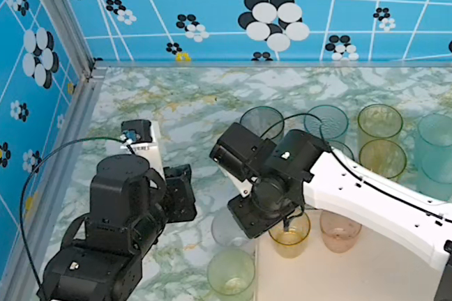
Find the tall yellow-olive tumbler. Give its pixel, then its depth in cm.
(377, 117), 97.6 cm
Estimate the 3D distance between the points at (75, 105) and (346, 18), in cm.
66.8
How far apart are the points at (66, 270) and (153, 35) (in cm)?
77.8
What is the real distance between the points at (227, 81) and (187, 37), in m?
0.14
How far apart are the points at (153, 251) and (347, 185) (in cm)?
50.4
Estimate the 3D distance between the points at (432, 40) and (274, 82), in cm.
39.2
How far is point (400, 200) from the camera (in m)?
0.57
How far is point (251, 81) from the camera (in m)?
1.20
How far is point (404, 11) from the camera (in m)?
1.16
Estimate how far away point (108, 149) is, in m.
1.09
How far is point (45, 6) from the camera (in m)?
1.09
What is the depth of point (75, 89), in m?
1.25
